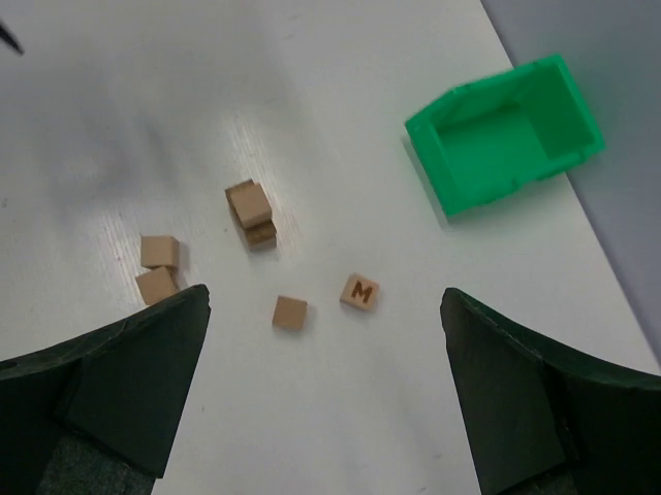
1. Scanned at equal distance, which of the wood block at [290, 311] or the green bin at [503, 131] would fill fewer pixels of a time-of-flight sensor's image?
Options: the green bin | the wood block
the wood block
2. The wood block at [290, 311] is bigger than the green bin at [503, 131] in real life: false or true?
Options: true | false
false
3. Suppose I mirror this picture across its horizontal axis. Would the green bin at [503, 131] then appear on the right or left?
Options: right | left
right
